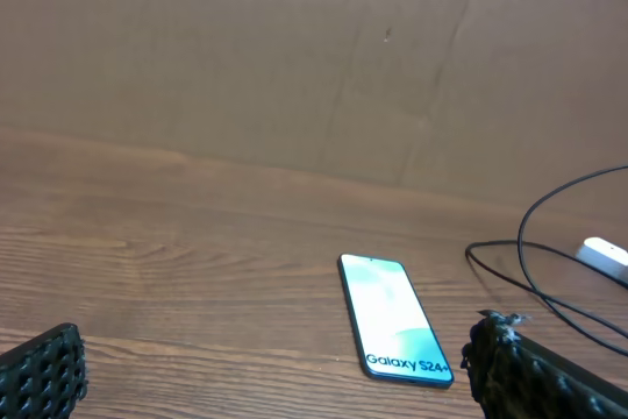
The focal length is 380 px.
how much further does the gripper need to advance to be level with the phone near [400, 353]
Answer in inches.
6.4

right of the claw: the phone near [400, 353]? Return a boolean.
True

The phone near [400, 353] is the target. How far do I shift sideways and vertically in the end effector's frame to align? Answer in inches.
4.5 to the right; 6.9 down

